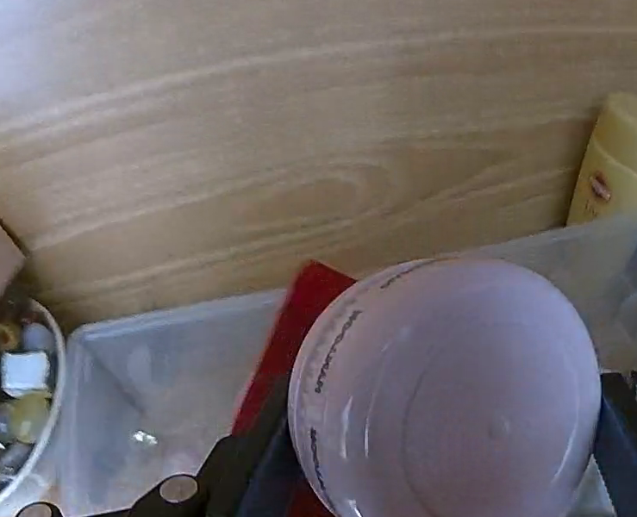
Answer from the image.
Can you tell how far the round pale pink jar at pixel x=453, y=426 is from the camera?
7.9cm

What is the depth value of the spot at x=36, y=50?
16.2cm

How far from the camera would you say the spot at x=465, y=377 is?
8.0cm

